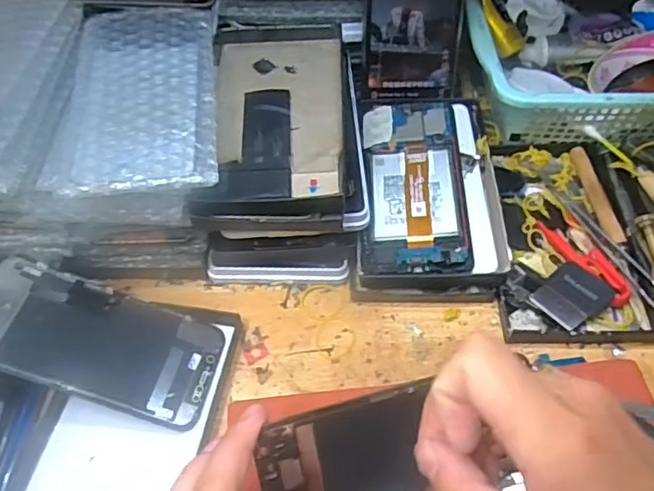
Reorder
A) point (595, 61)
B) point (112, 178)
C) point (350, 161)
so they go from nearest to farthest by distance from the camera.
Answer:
point (112, 178), point (350, 161), point (595, 61)

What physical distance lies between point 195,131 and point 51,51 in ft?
0.371

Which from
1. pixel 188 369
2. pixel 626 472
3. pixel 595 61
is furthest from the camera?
pixel 595 61

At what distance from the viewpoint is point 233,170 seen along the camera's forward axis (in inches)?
14.81

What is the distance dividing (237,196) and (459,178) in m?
0.162

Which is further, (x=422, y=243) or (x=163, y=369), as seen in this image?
(x=422, y=243)

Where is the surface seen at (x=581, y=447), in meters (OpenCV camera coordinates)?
(0.086, 0.069, 0.200)

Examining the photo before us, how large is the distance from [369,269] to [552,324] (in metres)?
0.125

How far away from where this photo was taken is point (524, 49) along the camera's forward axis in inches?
20.26

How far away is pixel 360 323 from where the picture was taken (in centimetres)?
39.7

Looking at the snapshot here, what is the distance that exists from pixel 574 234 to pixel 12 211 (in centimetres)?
37.0

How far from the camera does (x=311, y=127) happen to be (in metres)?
0.401

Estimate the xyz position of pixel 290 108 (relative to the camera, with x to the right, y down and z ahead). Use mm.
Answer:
(-25, -96, 413)

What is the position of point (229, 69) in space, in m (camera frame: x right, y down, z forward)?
(-0.072, -0.130, 0.437)

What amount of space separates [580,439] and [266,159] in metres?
0.251

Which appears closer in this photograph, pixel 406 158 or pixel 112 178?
pixel 112 178

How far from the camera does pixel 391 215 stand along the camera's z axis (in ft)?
1.350

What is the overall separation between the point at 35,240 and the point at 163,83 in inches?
5.09

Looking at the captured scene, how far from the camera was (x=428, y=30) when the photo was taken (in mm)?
453

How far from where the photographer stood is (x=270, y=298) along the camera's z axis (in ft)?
1.347

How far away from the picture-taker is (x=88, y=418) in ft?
1.155

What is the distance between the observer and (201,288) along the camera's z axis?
1.357ft

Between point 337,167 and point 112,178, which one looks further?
point 337,167
